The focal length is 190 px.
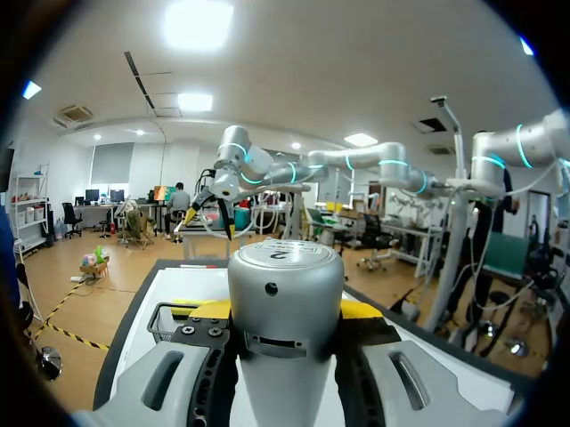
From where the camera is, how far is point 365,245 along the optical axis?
3154 millimetres

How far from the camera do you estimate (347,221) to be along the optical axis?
4.393m

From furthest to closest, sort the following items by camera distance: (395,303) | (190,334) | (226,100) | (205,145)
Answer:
(205,145)
(226,100)
(395,303)
(190,334)

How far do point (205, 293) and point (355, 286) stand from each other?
2181mm

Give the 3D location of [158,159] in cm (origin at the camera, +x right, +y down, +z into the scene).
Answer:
(-341.7, -159.0, 388.6)

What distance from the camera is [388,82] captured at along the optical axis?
1653 mm

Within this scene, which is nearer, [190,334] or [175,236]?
[190,334]

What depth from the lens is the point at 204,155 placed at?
436.5 centimetres

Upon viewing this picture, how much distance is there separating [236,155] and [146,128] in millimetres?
4321

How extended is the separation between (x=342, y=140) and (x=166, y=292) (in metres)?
4.791

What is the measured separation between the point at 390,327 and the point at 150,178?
5.397 m

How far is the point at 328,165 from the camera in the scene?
0.803 meters

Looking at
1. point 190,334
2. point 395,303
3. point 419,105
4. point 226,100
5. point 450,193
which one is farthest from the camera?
point 226,100

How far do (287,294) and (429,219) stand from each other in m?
3.552

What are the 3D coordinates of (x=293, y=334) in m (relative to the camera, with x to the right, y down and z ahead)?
(0.002, 0.047, 0.067)

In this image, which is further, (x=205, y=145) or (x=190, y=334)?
(x=205, y=145)

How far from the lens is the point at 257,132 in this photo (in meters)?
4.054

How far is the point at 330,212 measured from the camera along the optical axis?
5.104 meters

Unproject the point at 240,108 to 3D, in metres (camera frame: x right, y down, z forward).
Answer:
(-0.890, -2.053, 2.926)

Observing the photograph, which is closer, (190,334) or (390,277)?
(190,334)

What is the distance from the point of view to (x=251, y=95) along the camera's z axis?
2486 millimetres

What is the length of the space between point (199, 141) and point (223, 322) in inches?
206.48

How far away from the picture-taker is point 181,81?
1763 millimetres
